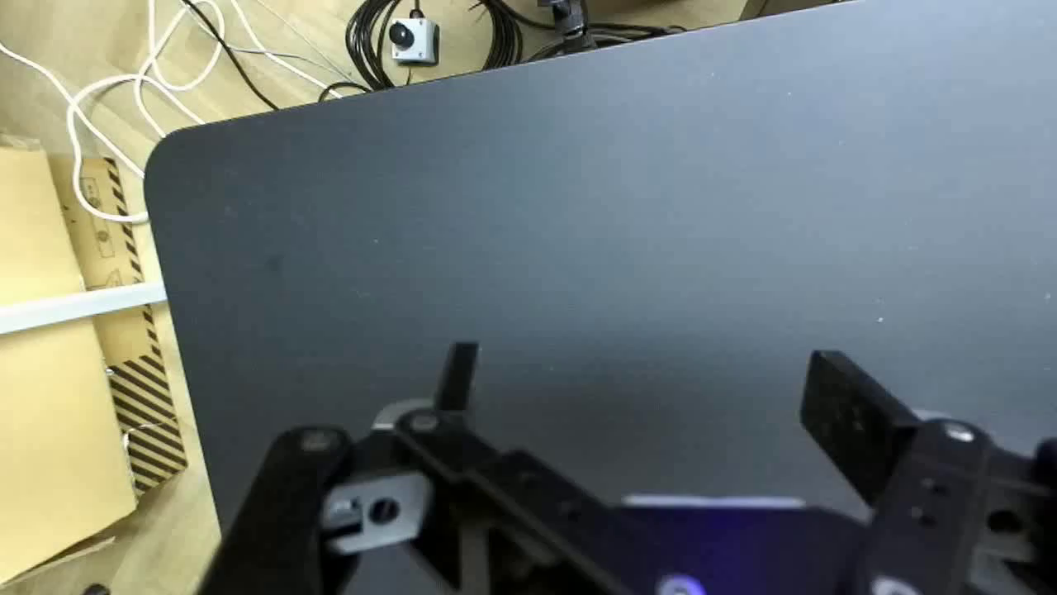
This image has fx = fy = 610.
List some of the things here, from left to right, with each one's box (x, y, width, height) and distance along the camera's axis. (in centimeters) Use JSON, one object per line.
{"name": "cardboard box", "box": [0, 147, 186, 439], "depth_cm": 131.0}
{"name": "black cable", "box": [345, 0, 54, 90], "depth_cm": 125.3}
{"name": "black cable", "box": [478, 0, 46, 70], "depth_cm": 117.8}

